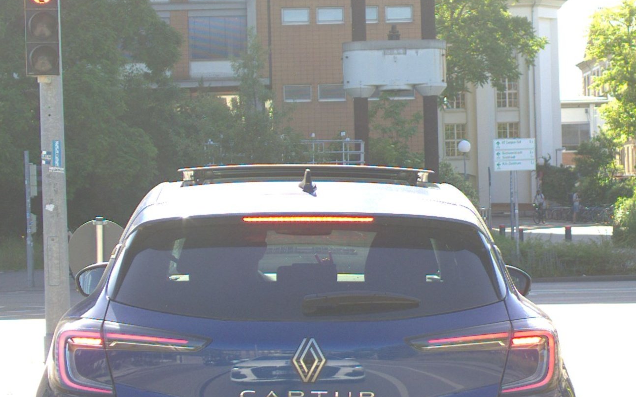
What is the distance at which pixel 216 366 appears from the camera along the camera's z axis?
4862 mm

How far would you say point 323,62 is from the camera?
79571mm

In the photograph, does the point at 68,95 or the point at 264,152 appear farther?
the point at 68,95

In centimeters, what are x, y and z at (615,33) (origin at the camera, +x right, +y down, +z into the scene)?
(1387, -764, 7847)

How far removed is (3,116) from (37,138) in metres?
1.99

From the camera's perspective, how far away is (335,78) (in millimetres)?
79598

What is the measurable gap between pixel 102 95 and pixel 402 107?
17577 millimetres

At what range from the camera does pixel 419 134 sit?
6640 cm

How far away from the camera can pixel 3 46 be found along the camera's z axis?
56025 mm

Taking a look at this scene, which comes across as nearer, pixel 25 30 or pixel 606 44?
pixel 25 30

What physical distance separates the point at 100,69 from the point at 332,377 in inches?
1939

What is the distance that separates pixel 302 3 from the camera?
7964 centimetres

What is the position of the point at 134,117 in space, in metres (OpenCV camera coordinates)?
(-5.90, -2.60, 54.69)

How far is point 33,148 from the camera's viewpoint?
52.6 metres

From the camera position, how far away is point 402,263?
5.03 metres

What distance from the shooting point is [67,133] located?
53.5m

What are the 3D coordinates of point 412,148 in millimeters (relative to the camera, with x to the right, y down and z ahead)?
(3791, -1965, 67486)

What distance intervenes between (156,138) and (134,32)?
354 cm

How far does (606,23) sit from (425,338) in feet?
248

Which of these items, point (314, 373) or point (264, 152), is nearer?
point (314, 373)

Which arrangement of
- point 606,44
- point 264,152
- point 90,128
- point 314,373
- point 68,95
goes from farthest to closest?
point 606,44, point 90,128, point 68,95, point 264,152, point 314,373

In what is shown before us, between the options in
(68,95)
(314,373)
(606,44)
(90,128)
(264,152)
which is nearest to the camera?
(314,373)

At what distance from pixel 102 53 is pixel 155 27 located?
568cm
